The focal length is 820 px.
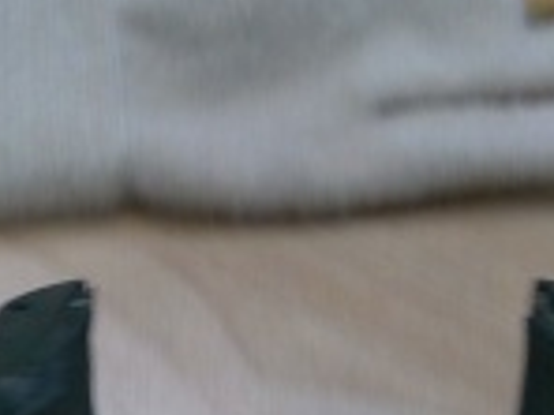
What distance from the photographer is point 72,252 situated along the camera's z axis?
6.21 inches

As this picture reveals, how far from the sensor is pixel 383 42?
0.628ft

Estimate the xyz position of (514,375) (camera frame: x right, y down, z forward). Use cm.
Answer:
(4.2, 3.0, 14.4)

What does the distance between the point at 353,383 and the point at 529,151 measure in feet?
0.198

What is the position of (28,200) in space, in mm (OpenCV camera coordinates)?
(-51, -1, 164)

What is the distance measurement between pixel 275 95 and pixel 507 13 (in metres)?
0.056

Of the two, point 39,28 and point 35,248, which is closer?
point 35,248

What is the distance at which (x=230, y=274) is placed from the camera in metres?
0.155

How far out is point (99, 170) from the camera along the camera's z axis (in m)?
0.169

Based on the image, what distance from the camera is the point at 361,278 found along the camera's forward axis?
15.5 cm

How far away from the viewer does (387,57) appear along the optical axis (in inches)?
7.44

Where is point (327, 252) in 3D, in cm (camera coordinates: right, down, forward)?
(1.0, 0.9, 15.9)

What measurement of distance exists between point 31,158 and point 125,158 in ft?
0.064

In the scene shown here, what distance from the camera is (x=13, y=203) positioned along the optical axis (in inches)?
6.44

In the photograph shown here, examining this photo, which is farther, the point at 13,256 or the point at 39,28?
the point at 39,28

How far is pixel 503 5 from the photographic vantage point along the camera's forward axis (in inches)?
7.56

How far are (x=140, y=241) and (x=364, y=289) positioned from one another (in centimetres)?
4.5

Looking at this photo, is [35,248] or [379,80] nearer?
[35,248]

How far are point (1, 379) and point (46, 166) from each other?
0.101 meters

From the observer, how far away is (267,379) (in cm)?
14.3

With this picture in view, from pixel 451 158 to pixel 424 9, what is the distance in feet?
0.149
